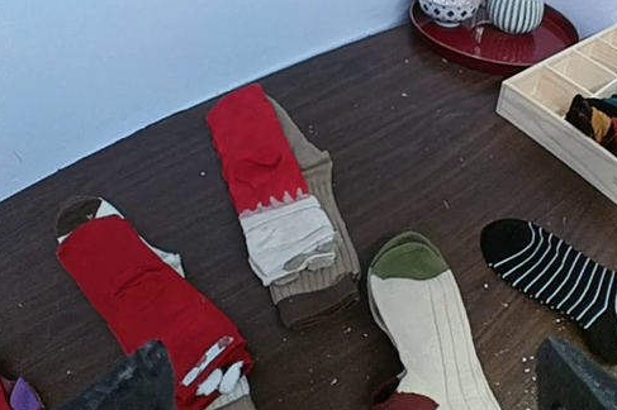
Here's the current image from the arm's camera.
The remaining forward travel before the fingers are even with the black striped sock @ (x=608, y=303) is 7.0 inches.
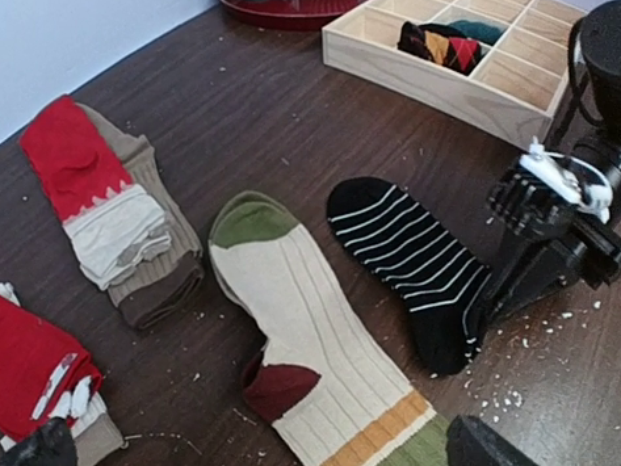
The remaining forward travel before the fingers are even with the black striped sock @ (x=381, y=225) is 9.7 inches.
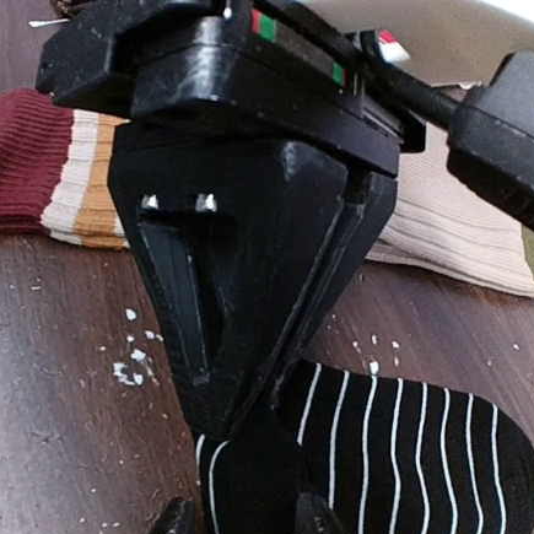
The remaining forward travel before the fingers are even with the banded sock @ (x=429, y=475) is 1.1 inches.
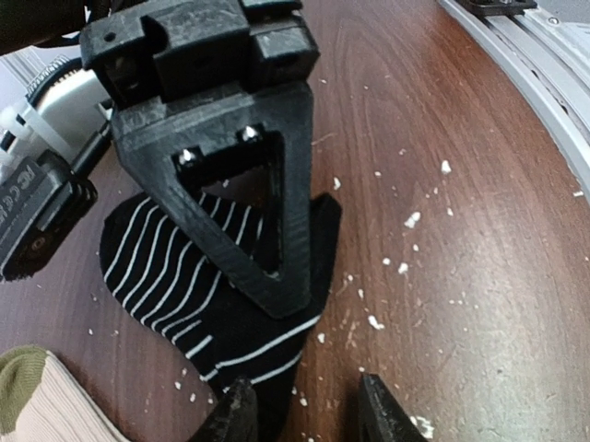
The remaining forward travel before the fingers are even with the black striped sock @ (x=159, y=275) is 2.2 inches.
